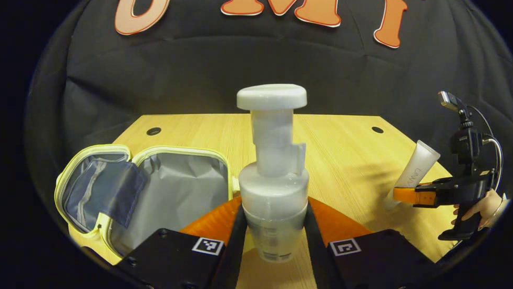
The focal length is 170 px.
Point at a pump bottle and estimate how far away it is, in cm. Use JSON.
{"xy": [273, 183], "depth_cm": 9.5}
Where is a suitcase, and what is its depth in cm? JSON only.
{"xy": [150, 189], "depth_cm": 28.5}
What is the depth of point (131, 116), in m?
0.559
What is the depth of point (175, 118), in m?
0.610
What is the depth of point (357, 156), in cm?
49.8
